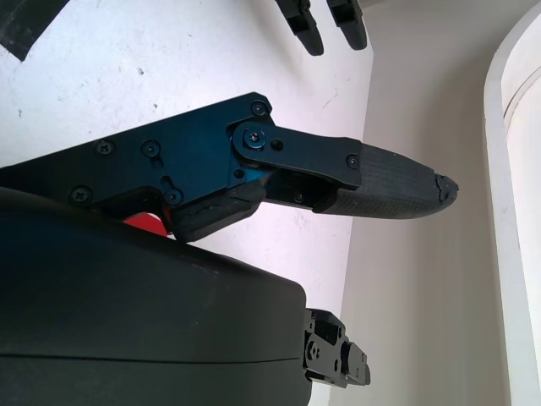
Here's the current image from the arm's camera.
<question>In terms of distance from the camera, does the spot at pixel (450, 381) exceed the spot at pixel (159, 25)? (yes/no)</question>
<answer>Yes</answer>
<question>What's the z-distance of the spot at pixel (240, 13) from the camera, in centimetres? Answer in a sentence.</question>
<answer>Its depth is about 37.4 cm.</answer>
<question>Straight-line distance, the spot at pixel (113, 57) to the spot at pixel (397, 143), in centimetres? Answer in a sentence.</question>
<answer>They're about 70.5 cm apart.</answer>
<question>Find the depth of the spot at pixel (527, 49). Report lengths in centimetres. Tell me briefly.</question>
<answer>84.2 cm from the camera.</answer>
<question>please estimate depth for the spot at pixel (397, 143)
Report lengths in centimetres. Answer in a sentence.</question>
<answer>I'd say 80.7 cm.</answer>
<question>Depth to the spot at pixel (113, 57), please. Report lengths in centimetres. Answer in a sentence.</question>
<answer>The spot at pixel (113, 57) sits about 23.4 cm away.</answer>
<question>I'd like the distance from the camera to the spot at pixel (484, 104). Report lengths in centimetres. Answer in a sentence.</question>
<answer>The camera is 70.9 cm from the spot at pixel (484, 104).</answer>
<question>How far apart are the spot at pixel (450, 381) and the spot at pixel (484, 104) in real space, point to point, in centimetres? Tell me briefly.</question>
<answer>Somewhere around 56.1 cm.</answer>
